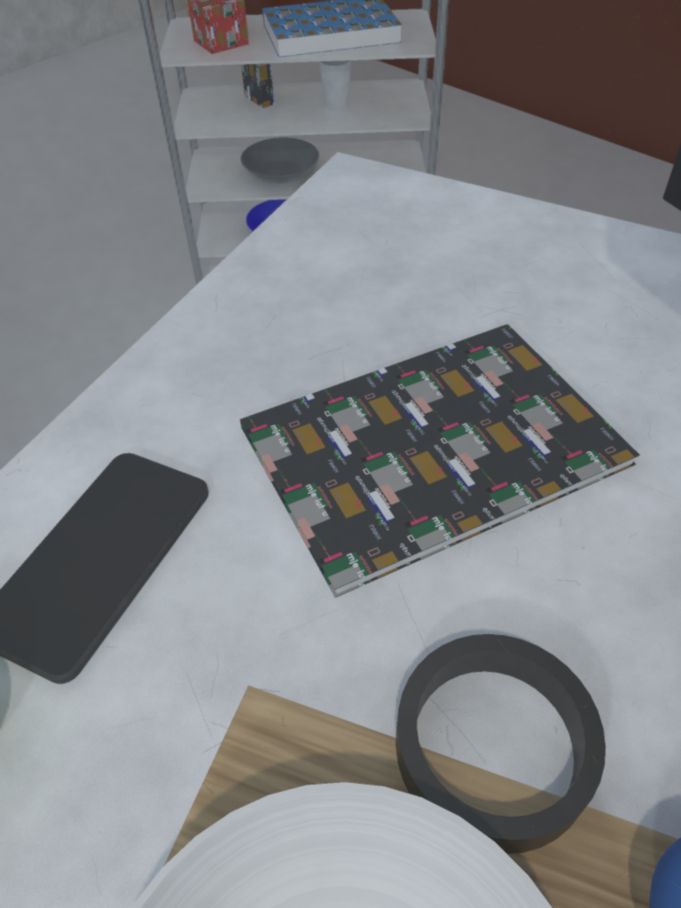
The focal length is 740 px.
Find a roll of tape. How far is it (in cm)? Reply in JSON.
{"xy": [549, 685], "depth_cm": 36.5}
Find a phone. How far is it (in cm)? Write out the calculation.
Location: (94, 565)
Opposite edges: (16, 663), (161, 464)
Apparent span = √((161 - 16)² + (663 - 464)²) = 246 px
Physical span ≈ 14.3 cm
Distance from the camera = focal length × physical span / apparent span = 740 × 14.3 / 246 = 43.0 cm
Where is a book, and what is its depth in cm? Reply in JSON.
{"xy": [430, 454], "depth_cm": 46.9}
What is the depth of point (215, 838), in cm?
28.8
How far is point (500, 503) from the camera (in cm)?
44.3
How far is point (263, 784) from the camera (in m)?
0.35
